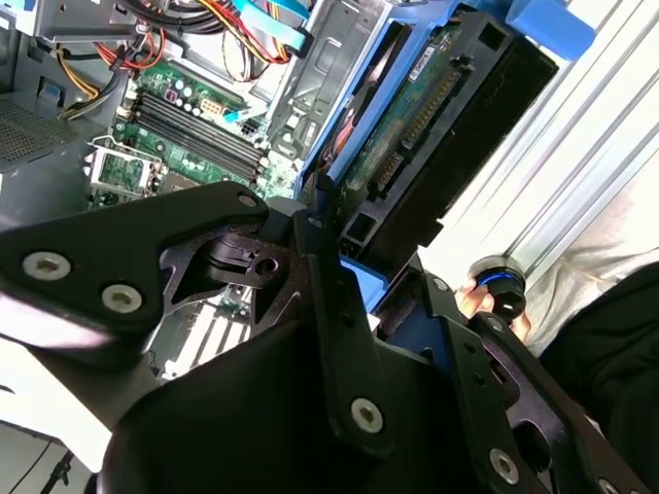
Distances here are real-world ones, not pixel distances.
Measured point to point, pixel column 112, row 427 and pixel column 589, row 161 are 49.6 cm apart.
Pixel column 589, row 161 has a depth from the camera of 43.0 cm.
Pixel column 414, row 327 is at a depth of 11.7 cm.
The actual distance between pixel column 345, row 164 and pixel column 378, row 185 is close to 2.8 cm.
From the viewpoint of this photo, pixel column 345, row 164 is 14.7 cm away.
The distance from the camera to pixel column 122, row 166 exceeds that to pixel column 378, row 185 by 31.2 cm.
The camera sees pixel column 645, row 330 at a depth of 67.2 cm.
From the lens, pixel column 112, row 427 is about 6.1 cm away.
